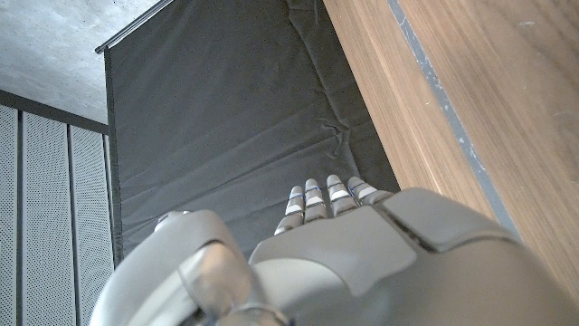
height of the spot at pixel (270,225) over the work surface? Measured up from the work surface, the spot at pixel (270,225) is at 32.6 centimetres.
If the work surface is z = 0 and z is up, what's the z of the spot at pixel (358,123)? Relative to the work surface, the height of the spot at pixel (358,123) is 3.2 centimetres.
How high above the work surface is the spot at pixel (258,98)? The spot at pixel (258,98) is 26.5 centimetres above the work surface.
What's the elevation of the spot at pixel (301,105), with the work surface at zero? Relative to the work surface, the height of the spot at pixel (301,105) is 15.1 centimetres.
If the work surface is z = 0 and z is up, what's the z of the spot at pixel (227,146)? The spot at pixel (227,146) is 39.8 centimetres above the work surface.
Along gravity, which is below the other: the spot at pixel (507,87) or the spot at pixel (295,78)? The one that's lower is the spot at pixel (507,87).
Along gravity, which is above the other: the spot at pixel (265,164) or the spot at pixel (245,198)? Of the spot at pixel (265,164) and the spot at pixel (245,198), the spot at pixel (245,198) is higher.
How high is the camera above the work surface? The camera is 15.1 centimetres above the work surface.
